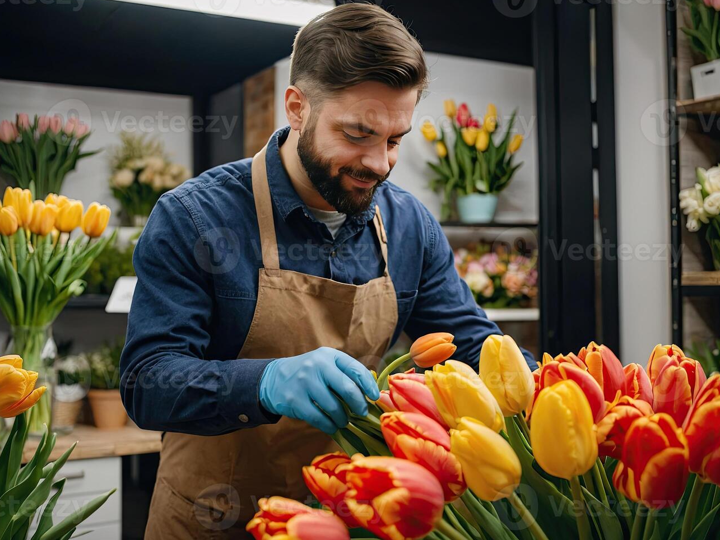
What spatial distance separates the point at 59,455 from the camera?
2.05 meters

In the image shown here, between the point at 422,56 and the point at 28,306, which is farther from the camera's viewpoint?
the point at 28,306

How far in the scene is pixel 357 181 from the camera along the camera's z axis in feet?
3.91

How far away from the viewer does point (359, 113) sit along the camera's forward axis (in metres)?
1.13

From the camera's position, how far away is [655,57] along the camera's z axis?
7.79 ft

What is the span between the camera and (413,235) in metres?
1.48

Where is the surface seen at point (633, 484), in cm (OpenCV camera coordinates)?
(18, 14, 45)

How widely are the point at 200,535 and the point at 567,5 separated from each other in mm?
2044

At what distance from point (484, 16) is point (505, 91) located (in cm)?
31

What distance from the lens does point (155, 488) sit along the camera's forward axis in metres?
1.39

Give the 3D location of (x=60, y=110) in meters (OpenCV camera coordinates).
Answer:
(-1.08, -0.58, 2.55)

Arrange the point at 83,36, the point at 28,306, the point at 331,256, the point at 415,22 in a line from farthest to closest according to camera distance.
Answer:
the point at 415,22, the point at 83,36, the point at 28,306, the point at 331,256

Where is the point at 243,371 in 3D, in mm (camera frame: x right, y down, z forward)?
(-155, 135, 935)

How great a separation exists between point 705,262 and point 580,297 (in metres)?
0.50

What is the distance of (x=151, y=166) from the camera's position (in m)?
2.61

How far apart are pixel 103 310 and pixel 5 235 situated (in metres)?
0.90

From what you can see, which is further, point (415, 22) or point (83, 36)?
point (415, 22)

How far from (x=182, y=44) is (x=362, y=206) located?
4.47 feet

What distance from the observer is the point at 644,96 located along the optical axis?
7.81 feet

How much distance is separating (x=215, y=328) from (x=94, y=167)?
5.27 ft

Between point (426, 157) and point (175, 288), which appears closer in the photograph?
point (175, 288)

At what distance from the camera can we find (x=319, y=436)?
4.16 ft

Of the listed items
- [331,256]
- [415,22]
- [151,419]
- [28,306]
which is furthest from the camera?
[415,22]
